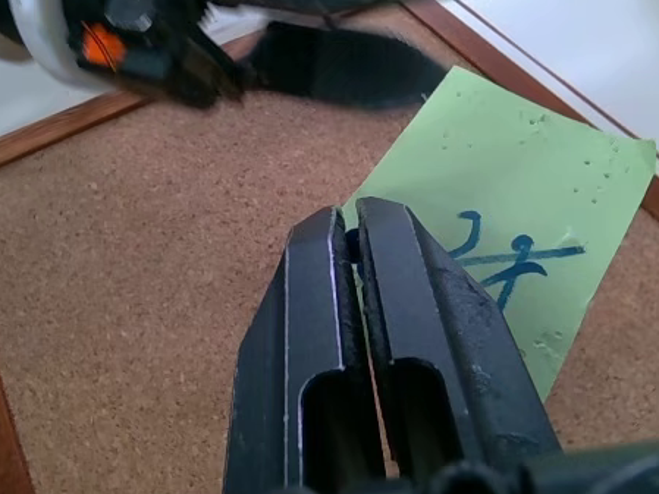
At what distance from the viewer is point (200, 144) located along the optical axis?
278 mm

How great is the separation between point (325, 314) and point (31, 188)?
0.235 metres

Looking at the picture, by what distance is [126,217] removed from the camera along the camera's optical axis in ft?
0.829

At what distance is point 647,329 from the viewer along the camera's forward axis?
235mm

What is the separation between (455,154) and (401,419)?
0.310ft

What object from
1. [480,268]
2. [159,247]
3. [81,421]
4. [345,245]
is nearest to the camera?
[345,245]

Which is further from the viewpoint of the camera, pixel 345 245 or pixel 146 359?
pixel 146 359

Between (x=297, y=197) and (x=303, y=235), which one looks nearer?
(x=303, y=235)

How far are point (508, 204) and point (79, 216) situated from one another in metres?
0.197

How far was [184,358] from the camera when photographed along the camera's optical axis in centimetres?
22.0

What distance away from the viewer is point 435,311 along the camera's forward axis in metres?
0.069

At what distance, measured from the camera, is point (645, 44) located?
0.347 meters

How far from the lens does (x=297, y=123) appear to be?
0.944ft

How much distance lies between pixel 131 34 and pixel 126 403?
0.136 metres

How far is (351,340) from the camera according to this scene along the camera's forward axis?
0.069 meters

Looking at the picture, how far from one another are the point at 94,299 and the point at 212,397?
0.065m

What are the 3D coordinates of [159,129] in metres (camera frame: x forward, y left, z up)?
(0.282, 0.085, 0.059)

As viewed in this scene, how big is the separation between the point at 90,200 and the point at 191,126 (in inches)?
2.46

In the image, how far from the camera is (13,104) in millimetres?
294

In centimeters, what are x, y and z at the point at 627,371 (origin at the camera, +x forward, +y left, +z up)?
(22.6, -11.2, -4.7)

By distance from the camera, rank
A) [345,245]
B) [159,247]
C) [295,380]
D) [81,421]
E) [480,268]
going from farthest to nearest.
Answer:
[159,247]
[81,421]
[480,268]
[345,245]
[295,380]

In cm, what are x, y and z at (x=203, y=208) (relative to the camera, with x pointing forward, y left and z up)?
(25.7, 5.7, 1.7)
